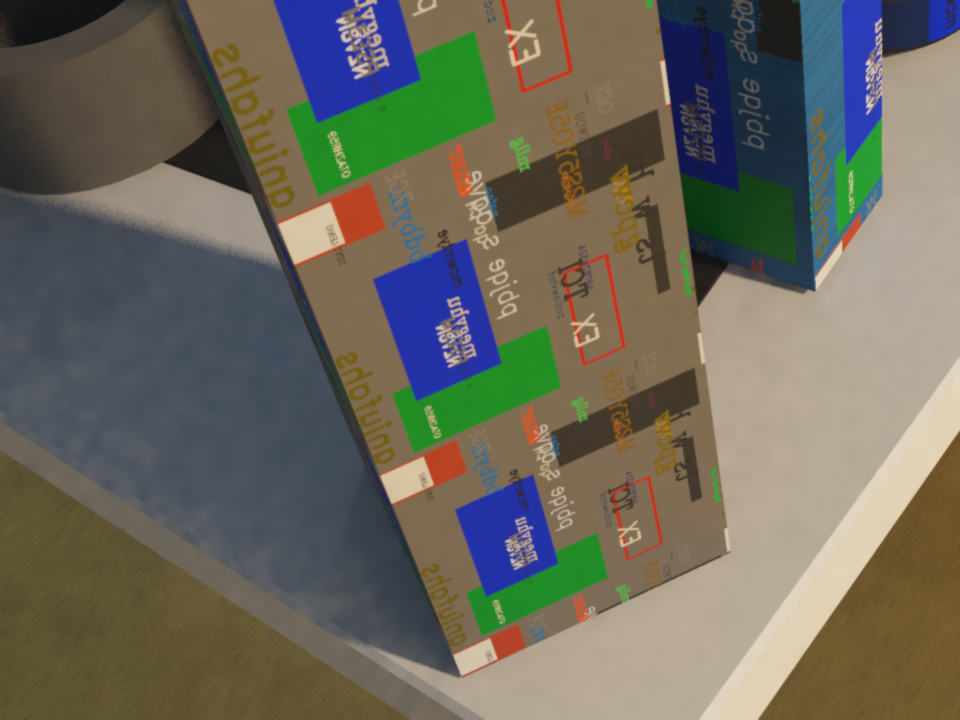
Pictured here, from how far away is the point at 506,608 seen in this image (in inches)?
13.90

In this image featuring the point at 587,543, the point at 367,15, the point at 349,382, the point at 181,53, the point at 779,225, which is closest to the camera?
the point at 367,15

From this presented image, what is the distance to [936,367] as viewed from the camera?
39.7 centimetres

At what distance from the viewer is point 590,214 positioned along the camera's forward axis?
280mm

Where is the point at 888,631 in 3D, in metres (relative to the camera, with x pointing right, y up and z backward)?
(0.302, -0.201, -1.176)

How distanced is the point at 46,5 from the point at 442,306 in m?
0.326

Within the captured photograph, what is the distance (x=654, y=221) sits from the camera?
288 mm

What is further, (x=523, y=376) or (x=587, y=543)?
(x=587, y=543)

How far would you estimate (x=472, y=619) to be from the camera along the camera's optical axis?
351mm

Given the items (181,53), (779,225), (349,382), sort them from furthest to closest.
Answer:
(181,53)
(779,225)
(349,382)

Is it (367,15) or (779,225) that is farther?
(779,225)

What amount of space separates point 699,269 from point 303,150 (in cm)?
20.4

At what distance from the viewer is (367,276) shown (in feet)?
0.885

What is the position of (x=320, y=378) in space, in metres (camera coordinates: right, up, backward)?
(-0.044, -0.005, -0.435)

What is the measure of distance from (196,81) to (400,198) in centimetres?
25.8

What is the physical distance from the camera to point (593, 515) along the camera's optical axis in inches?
13.46

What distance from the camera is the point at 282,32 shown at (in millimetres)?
231

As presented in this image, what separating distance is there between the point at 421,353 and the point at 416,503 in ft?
0.135

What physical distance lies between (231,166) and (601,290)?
0.231m

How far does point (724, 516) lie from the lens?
0.362 meters

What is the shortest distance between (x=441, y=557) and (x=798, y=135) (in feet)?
0.441

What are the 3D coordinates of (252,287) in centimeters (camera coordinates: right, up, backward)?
(-6.6, 2.1, -46.3)

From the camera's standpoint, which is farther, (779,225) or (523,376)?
(779,225)
